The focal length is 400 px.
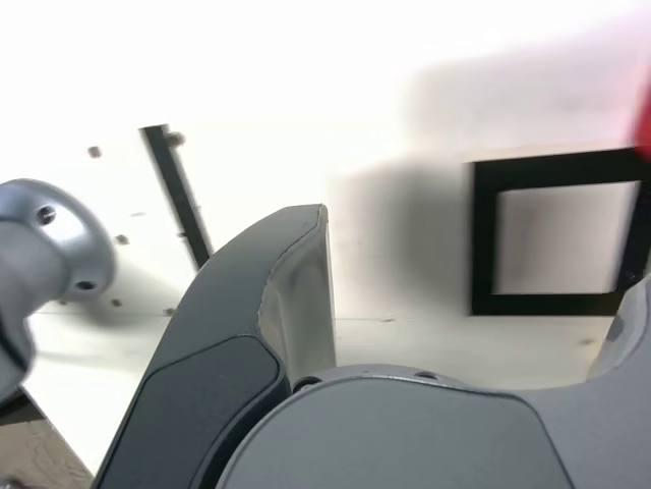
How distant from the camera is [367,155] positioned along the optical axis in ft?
0.724

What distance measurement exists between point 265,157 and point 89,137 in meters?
0.120

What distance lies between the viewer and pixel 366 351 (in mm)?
299

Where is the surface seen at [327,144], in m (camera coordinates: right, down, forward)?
(0.003, -0.056, 0.222)

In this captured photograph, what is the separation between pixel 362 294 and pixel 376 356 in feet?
0.190

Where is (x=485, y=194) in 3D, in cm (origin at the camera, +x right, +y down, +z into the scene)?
(9.0, -2.8, 21.7)

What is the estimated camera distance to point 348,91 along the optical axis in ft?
0.674

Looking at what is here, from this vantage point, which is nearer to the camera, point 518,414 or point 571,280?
point 518,414

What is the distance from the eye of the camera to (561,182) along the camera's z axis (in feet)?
0.675

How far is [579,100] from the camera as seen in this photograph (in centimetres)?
18.5

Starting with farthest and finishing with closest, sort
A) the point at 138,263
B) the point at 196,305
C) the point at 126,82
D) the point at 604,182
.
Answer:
the point at 138,263 > the point at 126,82 > the point at 604,182 > the point at 196,305

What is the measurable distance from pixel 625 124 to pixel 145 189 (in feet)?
0.900

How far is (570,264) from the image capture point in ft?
0.748

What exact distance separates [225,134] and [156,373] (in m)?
0.186

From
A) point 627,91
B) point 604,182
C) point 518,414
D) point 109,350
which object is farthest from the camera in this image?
point 109,350

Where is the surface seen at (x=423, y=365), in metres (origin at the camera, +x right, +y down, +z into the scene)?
(0.075, 0.089, 0.293)

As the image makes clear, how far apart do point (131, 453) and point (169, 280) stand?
0.262 meters

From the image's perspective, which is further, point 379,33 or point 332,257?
point 332,257

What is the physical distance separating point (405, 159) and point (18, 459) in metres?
3.027

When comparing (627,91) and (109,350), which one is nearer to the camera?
(627,91)

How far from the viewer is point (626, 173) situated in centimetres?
19.7

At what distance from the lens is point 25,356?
26.7 centimetres

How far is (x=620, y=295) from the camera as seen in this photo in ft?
0.759
